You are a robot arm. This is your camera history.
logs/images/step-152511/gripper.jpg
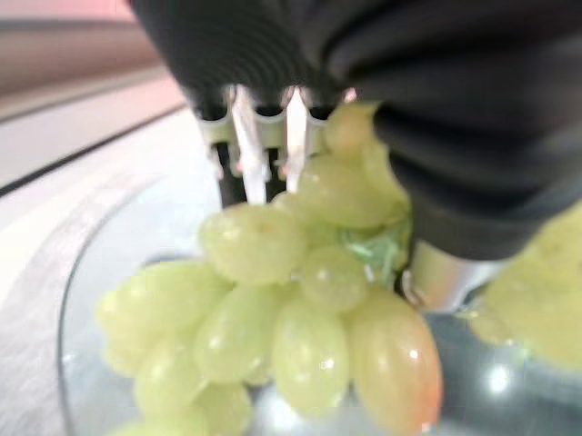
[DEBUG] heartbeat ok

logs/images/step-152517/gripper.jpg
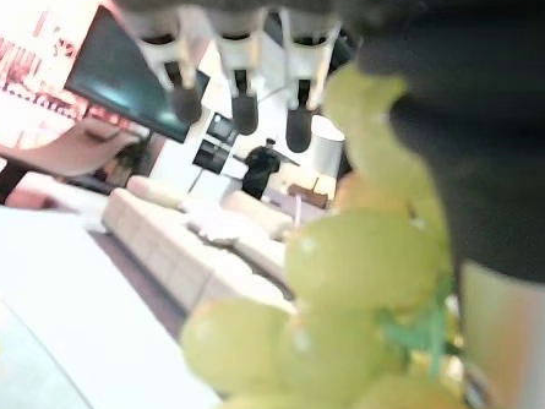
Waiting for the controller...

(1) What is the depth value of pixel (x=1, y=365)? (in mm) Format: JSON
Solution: {"result_mm": 610}
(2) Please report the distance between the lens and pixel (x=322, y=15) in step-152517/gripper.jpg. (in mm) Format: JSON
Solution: {"result_mm": 99}
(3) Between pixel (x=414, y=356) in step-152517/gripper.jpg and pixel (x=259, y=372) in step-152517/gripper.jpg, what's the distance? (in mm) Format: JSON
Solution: {"result_mm": 49}
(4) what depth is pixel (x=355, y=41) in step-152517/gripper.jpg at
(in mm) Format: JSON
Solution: {"result_mm": 66}
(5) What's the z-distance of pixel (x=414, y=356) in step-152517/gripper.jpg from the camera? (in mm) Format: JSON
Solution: {"result_mm": 82}
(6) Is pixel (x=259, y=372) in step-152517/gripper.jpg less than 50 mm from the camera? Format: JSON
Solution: {"result": false}
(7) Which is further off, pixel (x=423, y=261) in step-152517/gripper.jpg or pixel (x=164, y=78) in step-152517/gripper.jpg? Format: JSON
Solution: {"result": "pixel (x=164, y=78) in step-152517/gripper.jpg"}
